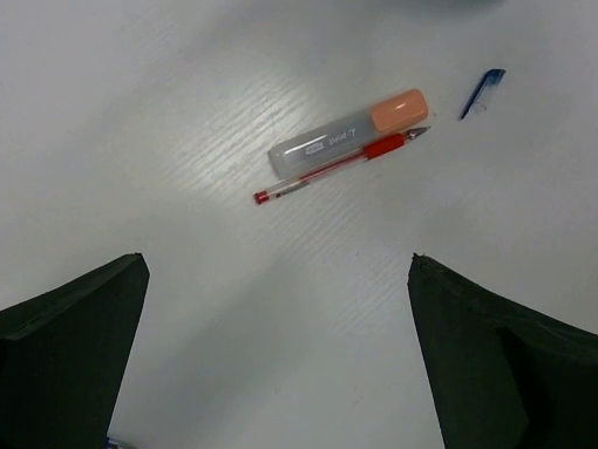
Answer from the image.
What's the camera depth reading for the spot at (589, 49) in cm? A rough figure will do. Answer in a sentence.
The depth at the spot at (589, 49) is 37 centimeters.

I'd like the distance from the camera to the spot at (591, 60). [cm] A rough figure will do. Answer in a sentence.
From the lens, the spot at (591, 60) is about 37 centimeters away.

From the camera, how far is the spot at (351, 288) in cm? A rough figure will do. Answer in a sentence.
The spot at (351, 288) has a depth from the camera of 33 centimeters.

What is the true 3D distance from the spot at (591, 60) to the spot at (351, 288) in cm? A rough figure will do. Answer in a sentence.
The distance from the spot at (591, 60) to the spot at (351, 288) is 27 centimeters.

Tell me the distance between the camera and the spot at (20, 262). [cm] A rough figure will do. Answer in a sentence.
The estimated depth of the spot at (20, 262) from the camera is 28 centimeters.

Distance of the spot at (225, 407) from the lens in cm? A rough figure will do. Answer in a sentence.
The range from the camera to the spot at (225, 407) is 32 centimeters.

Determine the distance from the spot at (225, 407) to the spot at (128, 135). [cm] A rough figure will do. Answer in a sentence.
The segment joining the spot at (225, 407) and the spot at (128, 135) has a length of 19 centimeters.

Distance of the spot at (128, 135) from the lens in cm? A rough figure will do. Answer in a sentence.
The depth at the spot at (128, 135) is 29 centimeters.

